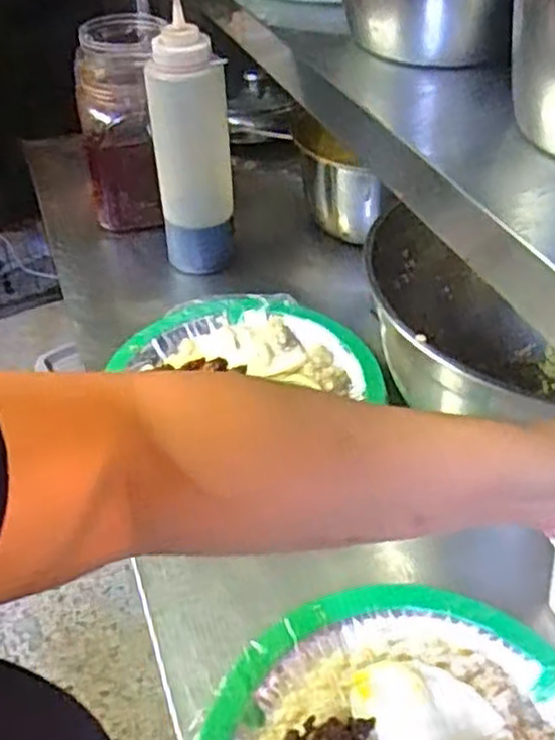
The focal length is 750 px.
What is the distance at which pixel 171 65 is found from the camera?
721 millimetres

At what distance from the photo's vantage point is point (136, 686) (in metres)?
1.31

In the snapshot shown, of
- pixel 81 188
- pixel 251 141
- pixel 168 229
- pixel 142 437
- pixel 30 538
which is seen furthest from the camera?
pixel 251 141

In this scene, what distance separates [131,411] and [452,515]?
16.4 centimetres

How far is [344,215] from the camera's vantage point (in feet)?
2.88

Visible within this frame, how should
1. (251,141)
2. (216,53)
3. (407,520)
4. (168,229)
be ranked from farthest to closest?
(251,141), (168,229), (216,53), (407,520)

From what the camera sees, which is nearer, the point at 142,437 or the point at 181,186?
the point at 142,437

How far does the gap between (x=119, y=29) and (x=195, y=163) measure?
310 millimetres

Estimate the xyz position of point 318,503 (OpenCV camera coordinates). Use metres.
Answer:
(0.019, 0.061, 0.353)

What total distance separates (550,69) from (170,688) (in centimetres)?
45.4

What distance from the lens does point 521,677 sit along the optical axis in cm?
49.9

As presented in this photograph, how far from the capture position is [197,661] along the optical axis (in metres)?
0.53

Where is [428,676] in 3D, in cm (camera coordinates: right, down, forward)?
(9.7, 19.5, 49.1)

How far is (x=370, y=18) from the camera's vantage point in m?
0.54

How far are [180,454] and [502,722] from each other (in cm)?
28.9

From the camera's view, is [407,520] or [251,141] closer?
[407,520]

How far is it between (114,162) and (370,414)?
61.2 centimetres

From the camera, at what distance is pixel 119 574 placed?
56.55 inches

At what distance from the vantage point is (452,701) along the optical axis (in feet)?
1.57

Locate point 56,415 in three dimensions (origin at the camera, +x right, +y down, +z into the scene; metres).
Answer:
(-0.086, 0.017, 0.297)

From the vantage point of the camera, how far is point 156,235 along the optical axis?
884 millimetres

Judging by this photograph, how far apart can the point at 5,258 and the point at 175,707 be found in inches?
73.35

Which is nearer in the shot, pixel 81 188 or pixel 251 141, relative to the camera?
pixel 81 188
